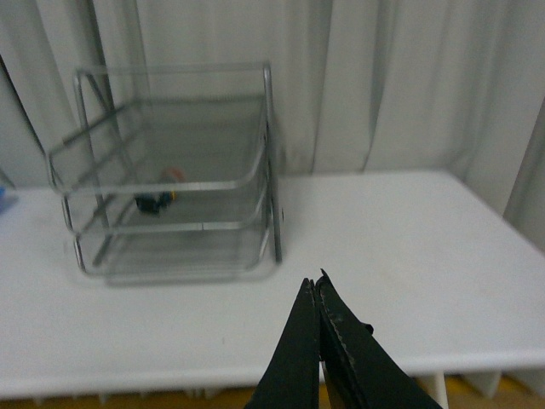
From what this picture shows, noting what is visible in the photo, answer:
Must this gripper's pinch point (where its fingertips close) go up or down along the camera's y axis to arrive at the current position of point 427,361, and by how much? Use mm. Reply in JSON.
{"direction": "down", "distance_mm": 145}

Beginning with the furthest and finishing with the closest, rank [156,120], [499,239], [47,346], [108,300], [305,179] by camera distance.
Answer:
1. [305,179]
2. [156,120]
3. [499,239]
4. [108,300]
5. [47,346]

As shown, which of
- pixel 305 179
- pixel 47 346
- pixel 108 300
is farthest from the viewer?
pixel 305 179

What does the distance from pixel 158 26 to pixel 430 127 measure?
0.551 meters

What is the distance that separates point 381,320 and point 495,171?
48.7cm

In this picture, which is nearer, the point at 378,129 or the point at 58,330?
the point at 58,330

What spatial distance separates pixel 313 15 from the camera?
57.9 cm

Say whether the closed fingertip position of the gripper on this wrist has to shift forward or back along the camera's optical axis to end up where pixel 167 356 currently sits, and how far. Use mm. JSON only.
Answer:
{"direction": "forward", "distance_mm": 282}

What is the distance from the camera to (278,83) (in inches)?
25.21

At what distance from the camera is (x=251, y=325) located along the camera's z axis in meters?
0.417

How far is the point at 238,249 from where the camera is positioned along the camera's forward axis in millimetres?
539

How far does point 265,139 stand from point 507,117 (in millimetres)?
515

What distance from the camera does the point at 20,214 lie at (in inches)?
26.17

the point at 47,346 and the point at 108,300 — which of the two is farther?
the point at 108,300

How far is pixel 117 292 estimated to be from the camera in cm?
47.3

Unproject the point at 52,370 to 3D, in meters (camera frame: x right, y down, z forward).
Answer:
(-0.245, 0.180, 0.374)

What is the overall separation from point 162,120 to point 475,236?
0.604 m

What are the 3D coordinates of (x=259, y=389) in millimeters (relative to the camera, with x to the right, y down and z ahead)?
(-2, 33, 61)

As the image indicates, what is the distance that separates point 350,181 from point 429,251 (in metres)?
0.254

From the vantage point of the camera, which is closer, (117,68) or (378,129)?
(117,68)

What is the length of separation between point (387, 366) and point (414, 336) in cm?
38.2

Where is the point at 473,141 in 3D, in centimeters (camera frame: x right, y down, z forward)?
(43.1, -14.5, 72.1)

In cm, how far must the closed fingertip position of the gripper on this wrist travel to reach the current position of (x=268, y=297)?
36.8

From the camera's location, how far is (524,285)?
461mm

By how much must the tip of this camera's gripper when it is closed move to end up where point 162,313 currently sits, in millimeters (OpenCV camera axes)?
(-152, 113, 338)

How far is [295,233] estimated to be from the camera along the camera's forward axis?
57.7 centimetres

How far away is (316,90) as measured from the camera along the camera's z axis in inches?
25.61
